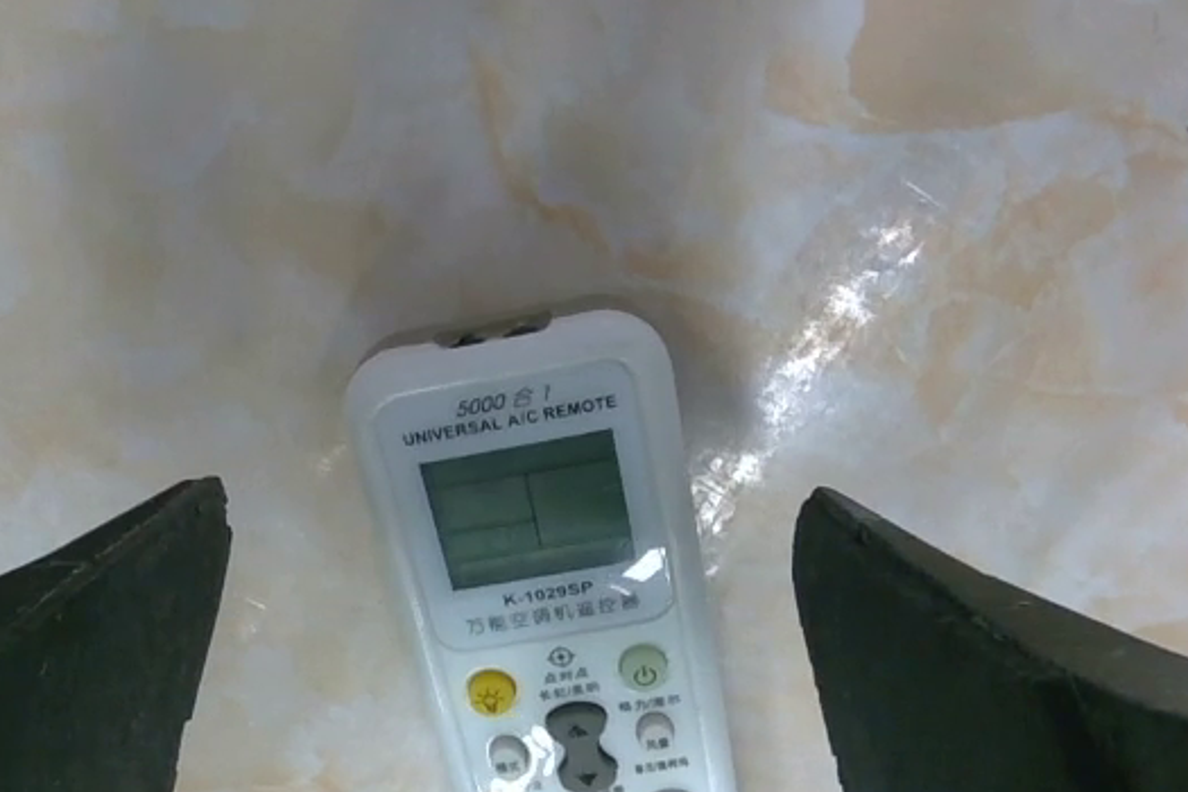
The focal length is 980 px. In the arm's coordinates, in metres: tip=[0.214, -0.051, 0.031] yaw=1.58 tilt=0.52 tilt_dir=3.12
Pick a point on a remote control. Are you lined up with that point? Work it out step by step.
Remote control: pixel (514, 415)
Where the gripper would land: (499, 514)
Gap right in the image: about 0.002 m
Gap up in the image: about 0.017 m
Image right, in the arm's axes = (cos(yaw), sin(yaw)) = (cos(1.58), sin(1.58)) = (-0.009, 1.000)
Image up, in the arm's axes = (-sin(yaw), cos(yaw)) = (-1.000, -0.009)
Move = gap right * image right + gap up * image up = 0.002 * (-0.009, 1.000) + 0.017 * (-1.000, -0.009) = (-0.017, 0.002) m
Target = tip + move = (0.214, -0.051) + (-0.017, 0.002) = (0.197, -0.049) m
Length of the move = sqrt((-0.017)^2 + 0.002^2) = 0.017 m
Lined up (within 0.02 m)? 0.017 < 0.02, so yes
